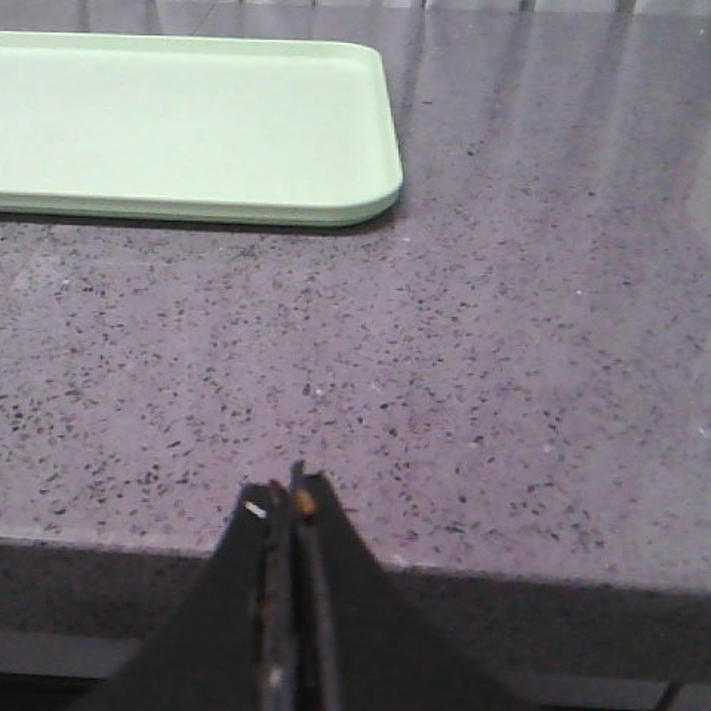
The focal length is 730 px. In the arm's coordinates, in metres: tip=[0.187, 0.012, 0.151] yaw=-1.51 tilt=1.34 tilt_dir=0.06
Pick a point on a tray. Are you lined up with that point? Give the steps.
Tray: at (14, 122)
Going straight down, the gripper lands at: (297, 702)
Error right in the image ≈ -0.145 m
Error up in the image ≈ 0.314 m
Image right, in the arm's axes = (cos(yaw), sin(yaw)) = (cos(-1.51), sin(-1.51)) = (0.061, -0.998)
Image up, in the arm's axes = (-sin(yaw), cos(yaw)) = (0.998, 0.061)
Move = error right × image right + error up × image up = -0.145 × (0.061, -0.998) + 0.314 × (0.998, 0.061) = (0.305, 0.164) m
Goal = tip + move = (0.187, 0.012) + (0.305, 0.164) = (0.492, 0.176) m
Length of the move = √(0.305² + 0.164²) = 0.346 m
Lined up (within 0.02 m)? 0.346 ≥ 0.02, so no
